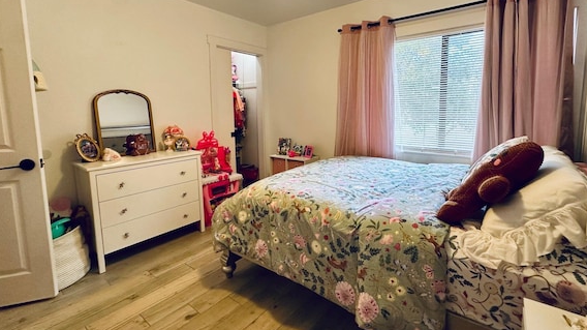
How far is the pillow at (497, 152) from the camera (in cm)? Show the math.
Edges: (461, 179), (527, 136)
Physical span ≈ 42.8 cm
Apparent span = √((527 − 461)² + (179 − 136)²) = 79 px
Focal length ≈ 260 px
Depth = focal length × physical span / apparent span = 260 × 42.8 / 79 = 140.9 cm
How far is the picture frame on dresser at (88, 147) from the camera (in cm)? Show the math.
Edges: (87, 133), (87, 162)
Physical span ≈ 24.7 cm
Apparent span = 162 − 133 = 29 px
Depth = focal length × physical span / apparent span = 260 × 24.7 / 29 = 221.4 cm
